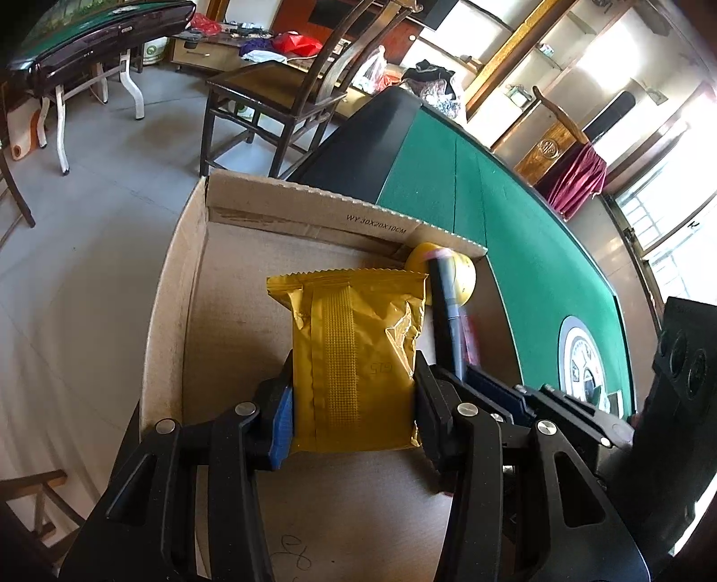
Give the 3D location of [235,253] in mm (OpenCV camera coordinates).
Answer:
(-65, -22, 140)

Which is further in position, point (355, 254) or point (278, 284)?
point (355, 254)

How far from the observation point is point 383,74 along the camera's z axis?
1.324 meters

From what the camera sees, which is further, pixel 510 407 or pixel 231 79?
pixel 231 79

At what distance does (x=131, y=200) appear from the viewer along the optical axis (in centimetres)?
85.0

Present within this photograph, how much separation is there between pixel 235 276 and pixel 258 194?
4.4 centimetres

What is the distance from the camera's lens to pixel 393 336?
9.8 centimetres

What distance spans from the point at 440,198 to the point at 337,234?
0.174 meters

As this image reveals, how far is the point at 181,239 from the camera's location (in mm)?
100

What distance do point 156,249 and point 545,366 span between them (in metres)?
1.151

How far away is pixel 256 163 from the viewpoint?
1.194 m

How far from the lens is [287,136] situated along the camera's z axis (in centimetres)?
80.1

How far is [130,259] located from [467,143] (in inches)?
43.74

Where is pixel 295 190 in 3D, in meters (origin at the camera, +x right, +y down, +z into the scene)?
(-0.030, -0.052, 0.130)

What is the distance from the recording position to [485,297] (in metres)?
0.195

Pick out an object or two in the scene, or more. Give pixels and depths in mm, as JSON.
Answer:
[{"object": "wooden chair", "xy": [287, 90], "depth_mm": 767}, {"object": "marker", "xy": [443, 308], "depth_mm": 130}, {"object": "round white dial", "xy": [582, 358], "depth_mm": 301}, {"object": "open cardboard box", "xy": [179, 286], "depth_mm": 103}, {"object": "gold foil snack packet", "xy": [353, 353], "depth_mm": 95}]

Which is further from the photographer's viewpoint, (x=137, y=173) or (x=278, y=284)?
(x=137, y=173)

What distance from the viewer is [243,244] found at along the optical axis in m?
0.144
